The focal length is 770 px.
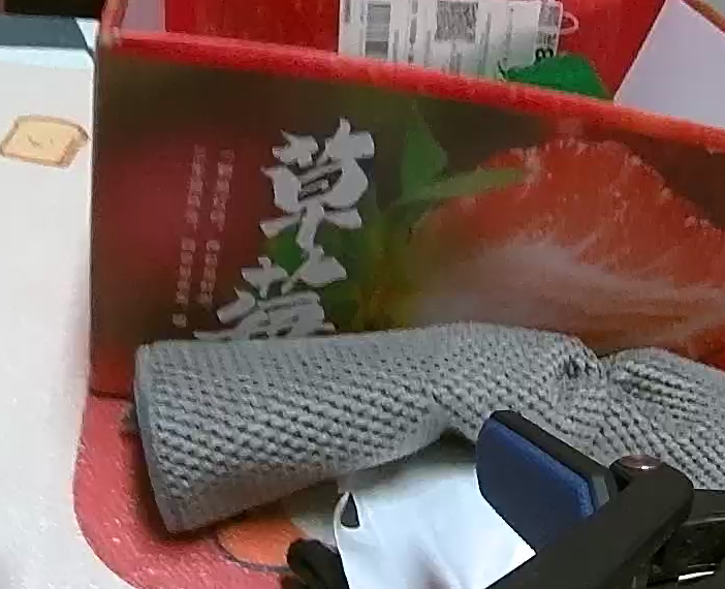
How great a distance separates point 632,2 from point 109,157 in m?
0.348

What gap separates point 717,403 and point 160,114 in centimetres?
20.1

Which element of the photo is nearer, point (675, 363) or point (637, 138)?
point (637, 138)

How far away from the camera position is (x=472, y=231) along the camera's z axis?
0.223 m

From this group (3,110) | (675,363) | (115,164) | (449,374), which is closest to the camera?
(115,164)

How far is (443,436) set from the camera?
238 millimetres

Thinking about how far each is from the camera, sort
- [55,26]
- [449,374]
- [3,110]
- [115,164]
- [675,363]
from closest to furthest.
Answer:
1. [115,164]
2. [449,374]
3. [675,363]
4. [3,110]
5. [55,26]

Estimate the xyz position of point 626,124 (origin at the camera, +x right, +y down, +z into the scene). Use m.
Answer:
(0.076, -0.046, 0.207)

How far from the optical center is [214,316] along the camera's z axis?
0.756 ft

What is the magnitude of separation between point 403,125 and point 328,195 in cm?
2.8

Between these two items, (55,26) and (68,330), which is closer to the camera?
(68,330)

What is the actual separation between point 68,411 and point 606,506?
0.642ft

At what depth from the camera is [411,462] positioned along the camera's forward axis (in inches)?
9.15

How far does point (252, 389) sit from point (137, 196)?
6.0 cm

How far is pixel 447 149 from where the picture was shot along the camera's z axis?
20.4cm

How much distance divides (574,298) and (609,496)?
151mm

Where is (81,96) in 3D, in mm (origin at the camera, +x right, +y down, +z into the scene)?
(-157, -111, 404)

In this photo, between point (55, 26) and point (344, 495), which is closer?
point (344, 495)

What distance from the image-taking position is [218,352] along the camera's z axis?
0.711 ft

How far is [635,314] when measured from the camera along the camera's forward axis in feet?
0.843

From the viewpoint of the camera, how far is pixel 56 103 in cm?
39.2

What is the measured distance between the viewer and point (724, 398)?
24.8 cm

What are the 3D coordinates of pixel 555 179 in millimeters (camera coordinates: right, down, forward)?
(56, -32, 215)
